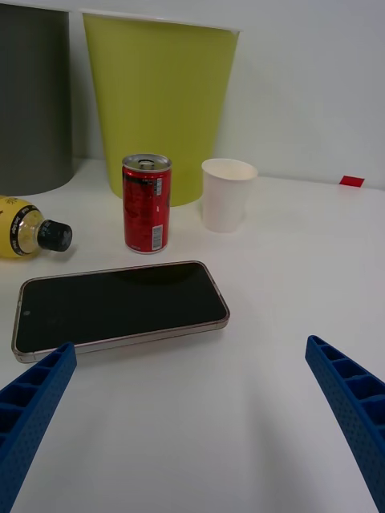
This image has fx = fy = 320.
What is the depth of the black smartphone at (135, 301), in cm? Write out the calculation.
Actual size ≈ 16.7 cm
Endpoints: (15, 323), (217, 287)
Apparent size = √((217 - 15)² + (323 - 287)²) = 205 px
Distance from the camera = focal length · actual size / apparent size = 320 · 16.7 / 205 = 26.1 cm
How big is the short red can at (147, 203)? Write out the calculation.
Actual size ≈ 11.1 cm
Endpoints: (147, 154), (147, 252)
Apparent size = 252 - 154 = 98 px
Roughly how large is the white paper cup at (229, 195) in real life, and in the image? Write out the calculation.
Actual size ≈ 9.9 cm
Endpoints: (229, 159), (229, 232)
Apparent size = 232 - 159 = 73 px
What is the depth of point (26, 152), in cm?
42.7
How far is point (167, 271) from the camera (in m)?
0.294
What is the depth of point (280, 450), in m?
0.211
